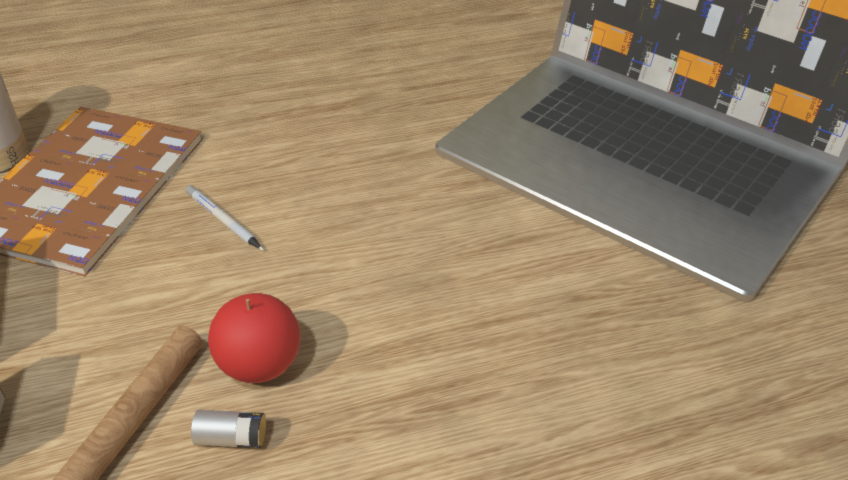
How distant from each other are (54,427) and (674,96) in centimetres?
71.3

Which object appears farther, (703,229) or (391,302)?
(703,229)

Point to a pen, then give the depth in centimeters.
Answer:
(223, 216), 82.8 centimeters

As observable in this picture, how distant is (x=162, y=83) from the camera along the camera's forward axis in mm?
1016

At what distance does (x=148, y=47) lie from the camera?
107.7 cm

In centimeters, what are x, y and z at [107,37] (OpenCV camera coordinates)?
(-40.2, -25.7, 109.4)

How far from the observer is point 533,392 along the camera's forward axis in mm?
688

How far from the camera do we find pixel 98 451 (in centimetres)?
61.7

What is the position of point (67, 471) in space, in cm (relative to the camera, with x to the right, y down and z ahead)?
(-24.9, 16.2, 60.3)

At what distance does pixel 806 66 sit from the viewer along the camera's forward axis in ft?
2.872

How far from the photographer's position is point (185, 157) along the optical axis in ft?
2.983

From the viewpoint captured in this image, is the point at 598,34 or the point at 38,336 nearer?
the point at 38,336

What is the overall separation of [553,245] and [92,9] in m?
0.726

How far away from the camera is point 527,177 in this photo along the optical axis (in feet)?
2.858

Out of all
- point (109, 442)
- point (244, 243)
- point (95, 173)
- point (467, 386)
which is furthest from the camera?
point (95, 173)

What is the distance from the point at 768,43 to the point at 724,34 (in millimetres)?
47

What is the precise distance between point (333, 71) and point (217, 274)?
35.6cm

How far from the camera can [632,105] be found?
0.966 meters

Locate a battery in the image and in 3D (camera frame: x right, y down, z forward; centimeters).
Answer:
(228, 428), at (-14.3, 13.8, 63.2)
